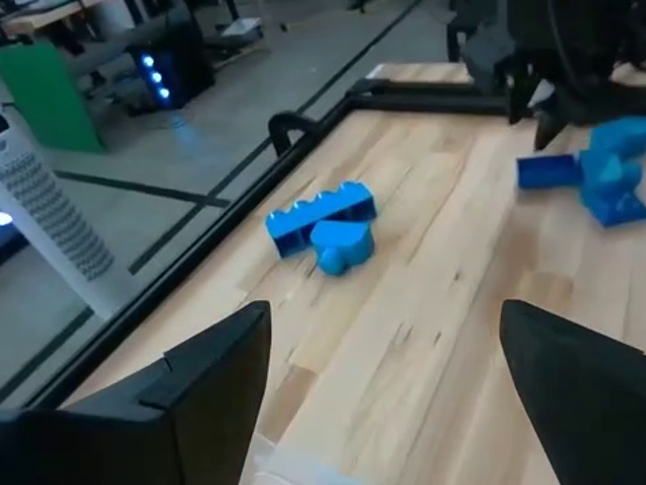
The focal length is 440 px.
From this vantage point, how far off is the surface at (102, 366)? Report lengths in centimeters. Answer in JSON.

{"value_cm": 46.1}

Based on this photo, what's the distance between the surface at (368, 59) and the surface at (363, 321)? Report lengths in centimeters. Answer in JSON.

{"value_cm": 312.7}

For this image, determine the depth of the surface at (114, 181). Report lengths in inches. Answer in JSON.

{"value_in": 107.5}

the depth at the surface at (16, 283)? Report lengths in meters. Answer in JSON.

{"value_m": 2.197}

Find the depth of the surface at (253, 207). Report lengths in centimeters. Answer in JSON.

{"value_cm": 60.9}

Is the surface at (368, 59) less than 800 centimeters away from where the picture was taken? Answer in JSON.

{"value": true}

